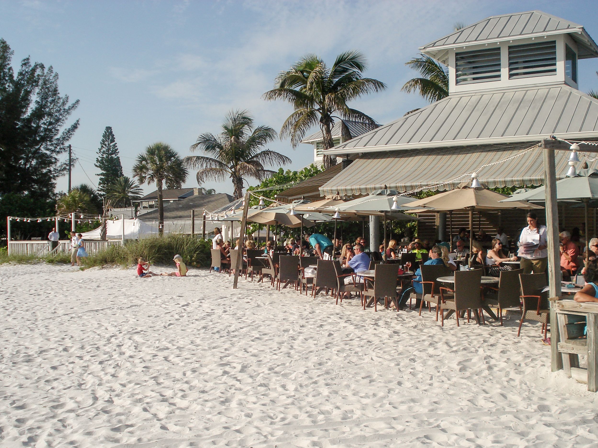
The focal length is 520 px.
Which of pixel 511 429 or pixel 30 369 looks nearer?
pixel 511 429

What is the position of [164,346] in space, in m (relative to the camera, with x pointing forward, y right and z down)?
(6.33, -1.62, 1.49)

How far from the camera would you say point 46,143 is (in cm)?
3930

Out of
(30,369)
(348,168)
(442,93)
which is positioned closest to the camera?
(30,369)

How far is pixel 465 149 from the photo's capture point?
12.3 m

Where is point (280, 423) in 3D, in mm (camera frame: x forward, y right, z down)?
(3938, -138, 1516)

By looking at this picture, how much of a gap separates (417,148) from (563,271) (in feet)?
18.1

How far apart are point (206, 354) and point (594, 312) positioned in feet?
12.9

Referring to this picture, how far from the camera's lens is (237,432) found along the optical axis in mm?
3798

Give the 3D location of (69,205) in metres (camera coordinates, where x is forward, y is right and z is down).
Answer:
(37.55, -16.38, -1.35)

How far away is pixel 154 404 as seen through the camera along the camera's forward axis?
14.4 ft

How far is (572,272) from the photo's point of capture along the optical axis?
843 cm

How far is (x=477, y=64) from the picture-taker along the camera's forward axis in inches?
560

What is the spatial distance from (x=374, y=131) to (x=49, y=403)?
11219 mm

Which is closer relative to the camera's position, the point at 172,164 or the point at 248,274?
the point at 248,274

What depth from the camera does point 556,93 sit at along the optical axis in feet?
42.4

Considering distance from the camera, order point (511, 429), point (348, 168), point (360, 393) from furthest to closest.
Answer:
1. point (348, 168)
2. point (360, 393)
3. point (511, 429)

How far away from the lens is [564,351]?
4.50m

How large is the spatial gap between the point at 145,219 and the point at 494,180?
126 feet

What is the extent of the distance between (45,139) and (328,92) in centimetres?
2750

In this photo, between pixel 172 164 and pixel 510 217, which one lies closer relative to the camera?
pixel 510 217

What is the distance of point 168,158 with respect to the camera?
1680 inches

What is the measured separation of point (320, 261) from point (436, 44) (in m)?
8.34
